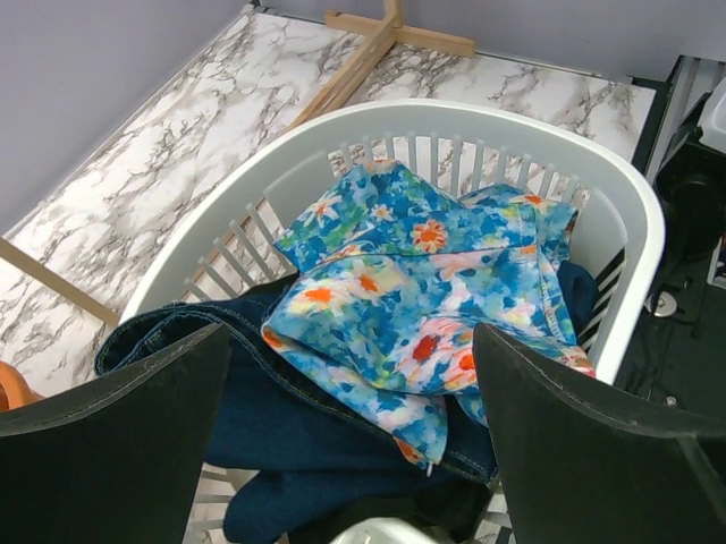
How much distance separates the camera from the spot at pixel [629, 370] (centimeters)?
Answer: 41.1
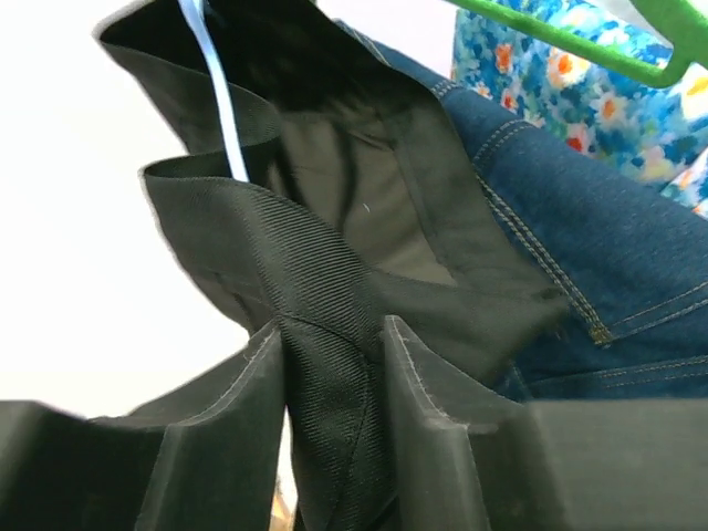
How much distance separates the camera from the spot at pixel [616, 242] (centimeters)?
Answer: 21.8
